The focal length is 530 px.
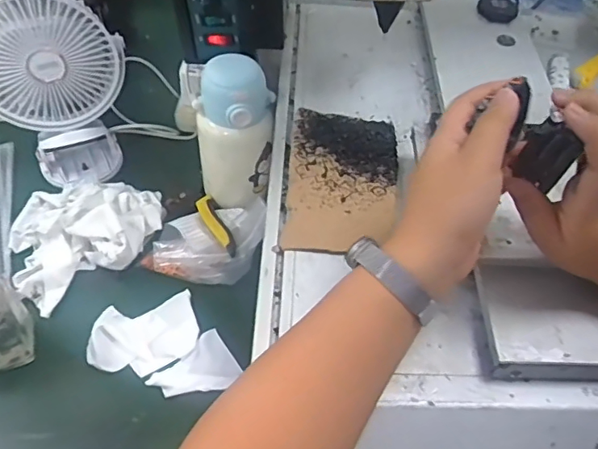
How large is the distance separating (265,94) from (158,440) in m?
0.350

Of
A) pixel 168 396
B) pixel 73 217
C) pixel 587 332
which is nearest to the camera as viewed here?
pixel 587 332

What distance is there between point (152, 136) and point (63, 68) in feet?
0.462

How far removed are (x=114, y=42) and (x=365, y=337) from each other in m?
0.481

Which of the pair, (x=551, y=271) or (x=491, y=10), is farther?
(x=491, y=10)

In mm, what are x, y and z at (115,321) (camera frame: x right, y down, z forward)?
(-180, 96, 537)

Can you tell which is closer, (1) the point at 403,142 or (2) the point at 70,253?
(1) the point at 403,142

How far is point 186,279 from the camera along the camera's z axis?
0.571 m

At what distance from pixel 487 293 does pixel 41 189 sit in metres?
0.520

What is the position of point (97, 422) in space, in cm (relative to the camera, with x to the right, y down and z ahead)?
(-17.9, 17.6, 48.5)

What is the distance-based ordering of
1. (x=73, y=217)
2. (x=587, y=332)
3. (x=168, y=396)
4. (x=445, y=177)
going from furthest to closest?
(x=73, y=217) → (x=168, y=396) → (x=587, y=332) → (x=445, y=177)

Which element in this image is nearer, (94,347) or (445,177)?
(445,177)

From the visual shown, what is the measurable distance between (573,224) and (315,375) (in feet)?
0.597

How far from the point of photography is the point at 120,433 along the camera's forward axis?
1.572 feet

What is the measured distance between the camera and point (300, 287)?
410 mm

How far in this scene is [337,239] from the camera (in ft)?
1.427

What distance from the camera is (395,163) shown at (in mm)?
485

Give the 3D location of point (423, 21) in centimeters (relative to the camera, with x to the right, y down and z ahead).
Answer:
(15.3, -24.9, 63.8)

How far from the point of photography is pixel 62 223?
0.572 meters

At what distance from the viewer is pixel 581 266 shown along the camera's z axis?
1.121 ft

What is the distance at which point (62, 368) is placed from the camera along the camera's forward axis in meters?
0.514

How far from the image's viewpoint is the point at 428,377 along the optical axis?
14.35 inches

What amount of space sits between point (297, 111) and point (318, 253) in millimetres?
170
